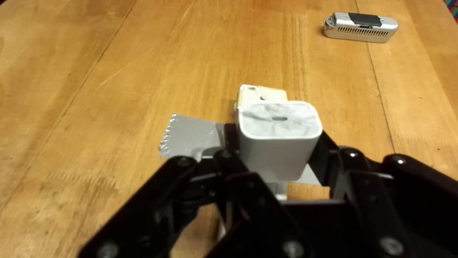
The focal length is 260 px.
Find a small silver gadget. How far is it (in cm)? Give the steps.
Pixel: (363, 32)
Endpoints: (324, 23), (396, 31)
Size in the image = sqrt((396 - 324)^2 + (31 - 23)^2) = 72 px
Actual size: about 8.8 cm
Depth = focal length * actual size / size in the image = 260 * 8.8 / 72 = 31.8 cm
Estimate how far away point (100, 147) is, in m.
0.225
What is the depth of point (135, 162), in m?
0.219
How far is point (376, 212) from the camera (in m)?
0.085
